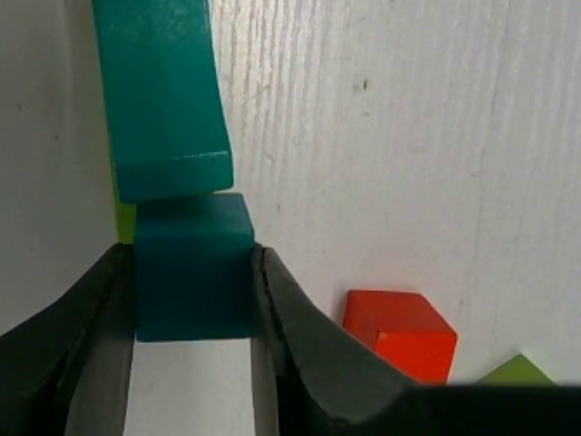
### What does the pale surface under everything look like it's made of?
It looks like wood or a wood-grain laminate, with a whitish finish.

### Quick check: how far is the red cube at (402, 333) from the small teal cube at (192, 265) in centimeters? Tell me briefly.
About 8.0 centimetres.

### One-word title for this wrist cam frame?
Blocks

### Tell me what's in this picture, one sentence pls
A dark two-finger gripper is around a teal cube next to a longer teal block on a pale grained surface, with a red block and bits of lime green also in view.

